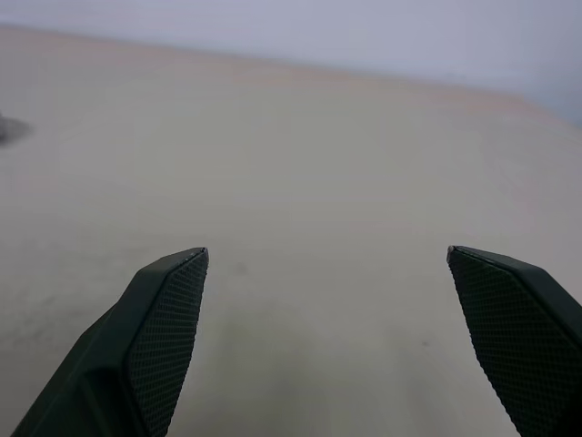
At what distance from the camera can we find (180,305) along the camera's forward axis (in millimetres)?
82

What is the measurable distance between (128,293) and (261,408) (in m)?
0.07

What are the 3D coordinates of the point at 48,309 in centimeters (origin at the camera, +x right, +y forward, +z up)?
(-11.0, 16.4, -4.2)

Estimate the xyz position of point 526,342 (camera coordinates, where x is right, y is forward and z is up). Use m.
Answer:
(0.048, 0.071, -0.025)

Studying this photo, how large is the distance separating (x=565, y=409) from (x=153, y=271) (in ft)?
0.27

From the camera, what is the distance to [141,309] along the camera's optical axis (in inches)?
2.63

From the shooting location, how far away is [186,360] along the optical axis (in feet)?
0.28

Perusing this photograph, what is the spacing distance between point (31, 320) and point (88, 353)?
0.13 m

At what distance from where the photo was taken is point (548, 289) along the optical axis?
0.231 feet

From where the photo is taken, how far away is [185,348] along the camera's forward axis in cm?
8.4

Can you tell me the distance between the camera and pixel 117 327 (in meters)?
0.06

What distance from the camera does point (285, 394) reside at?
12.3 cm

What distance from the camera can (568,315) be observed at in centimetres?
6.4

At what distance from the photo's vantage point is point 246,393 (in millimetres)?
120

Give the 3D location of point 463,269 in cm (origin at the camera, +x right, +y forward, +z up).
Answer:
(4.8, 9.6, -1.4)

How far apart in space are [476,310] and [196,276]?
0.236 feet
